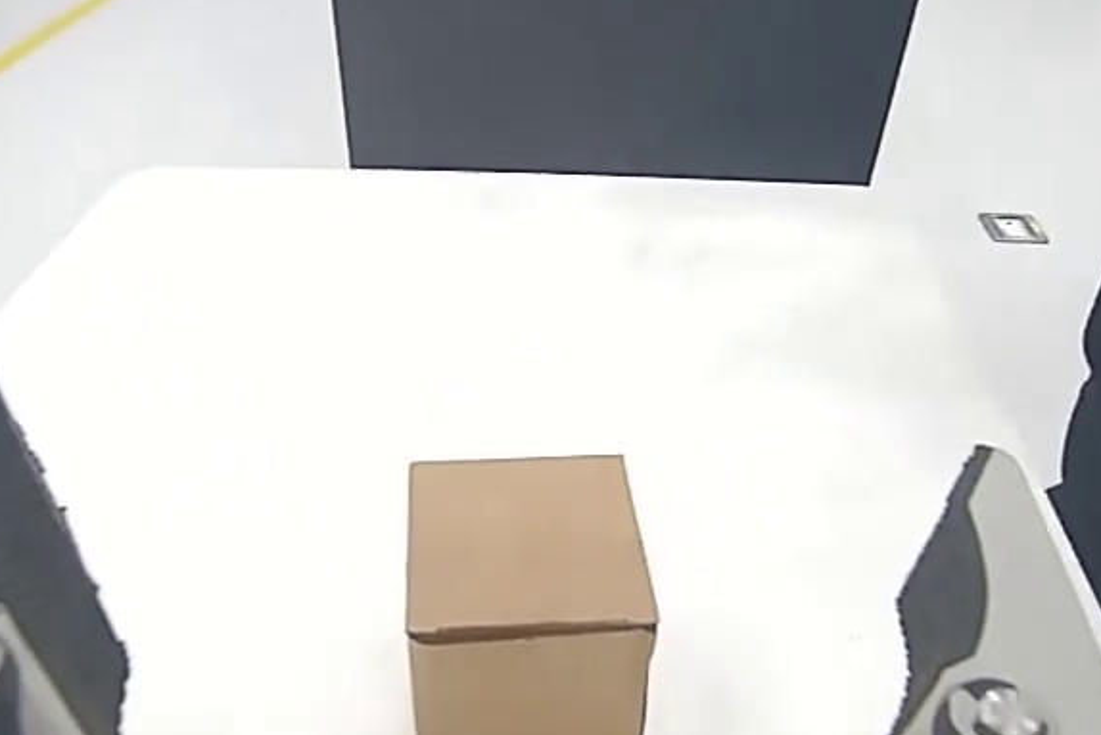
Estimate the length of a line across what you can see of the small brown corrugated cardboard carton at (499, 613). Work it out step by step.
Actual span: about 7.8 cm
Opposite edges: (406, 618), (654, 607)
Apparent span = sqrt((654 - 406)^2 + (618 - 607)^2) = 248 px
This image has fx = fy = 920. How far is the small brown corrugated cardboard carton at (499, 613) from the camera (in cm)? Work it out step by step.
Depth = focal length * actual span / apparent span = 920 * 7.8 / 248 = 28.9 cm
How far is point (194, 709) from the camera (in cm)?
36.4
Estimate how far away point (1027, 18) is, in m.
3.113
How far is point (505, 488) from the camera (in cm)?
33.3
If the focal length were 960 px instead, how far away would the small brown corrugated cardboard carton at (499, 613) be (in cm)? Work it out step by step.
Depth = focal length * actual span / apparent span = 960 * 7.8 / 248 = 30.2 cm
